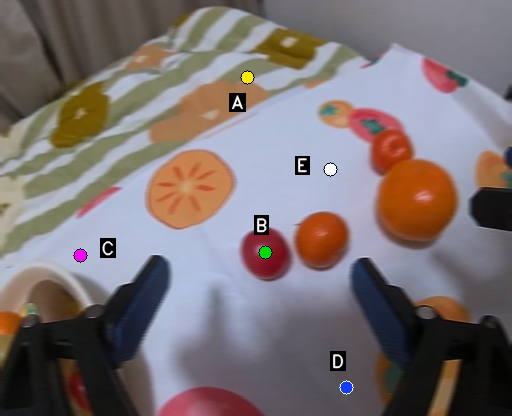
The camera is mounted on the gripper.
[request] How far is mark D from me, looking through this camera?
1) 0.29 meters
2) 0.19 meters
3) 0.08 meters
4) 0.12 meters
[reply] 4
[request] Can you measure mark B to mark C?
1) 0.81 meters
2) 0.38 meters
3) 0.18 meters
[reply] 3
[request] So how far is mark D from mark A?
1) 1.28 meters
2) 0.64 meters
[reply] 2
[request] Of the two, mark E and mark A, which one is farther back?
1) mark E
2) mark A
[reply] 2
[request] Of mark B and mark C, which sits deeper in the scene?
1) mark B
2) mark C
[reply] 2
